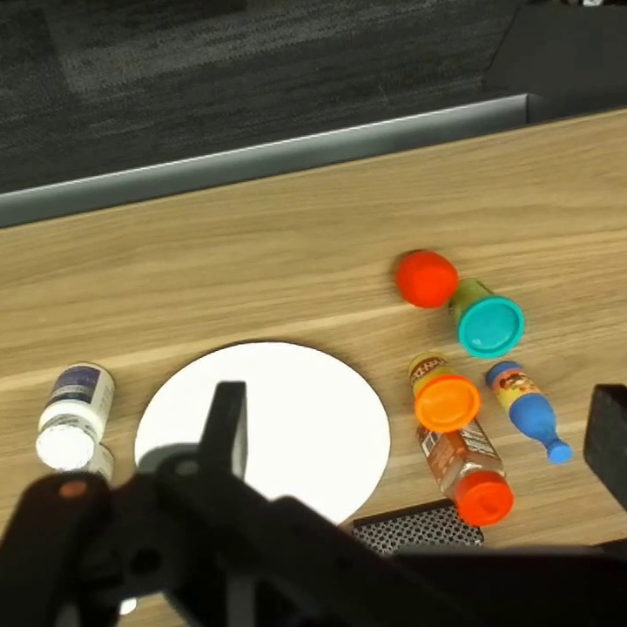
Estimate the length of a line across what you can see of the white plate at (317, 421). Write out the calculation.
True size ≈ 20.5 cm
Edge pixels: (163, 385), (388, 456)
Size in pixels = √((388 − 163)² + (456 − 385)²) = 236 px
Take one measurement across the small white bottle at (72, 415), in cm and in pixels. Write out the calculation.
True size ≈ 4.6 cm
Edge pixels: (46, 405), (104, 429)
Size in pixels = √((104 − 46)² + (429 − 405)²) = 63 px
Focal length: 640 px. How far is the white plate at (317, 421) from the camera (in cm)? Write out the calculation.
Depth = focal length × true size ÷ size in pixels = 640 × 20.5 ÷ 236 = 55.6 cm
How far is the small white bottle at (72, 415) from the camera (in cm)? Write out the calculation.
Depth = focal length × true size ÷ size in pixels = 640 × 4.6 ÷ 63 = 46.7 cm
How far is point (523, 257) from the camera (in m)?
0.516
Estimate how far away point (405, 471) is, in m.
0.604
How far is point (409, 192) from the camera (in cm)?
48.3
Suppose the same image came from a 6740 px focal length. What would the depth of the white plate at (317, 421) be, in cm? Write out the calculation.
Depth = focal length × true size ÷ size in pixels = 6740 × 20.5 ÷ 236 = 585.5 cm
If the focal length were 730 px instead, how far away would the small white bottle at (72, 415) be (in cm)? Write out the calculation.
Depth = focal length × true size ÷ size in pixels = 730 × 4.6 ÷ 63 = 53.3 cm
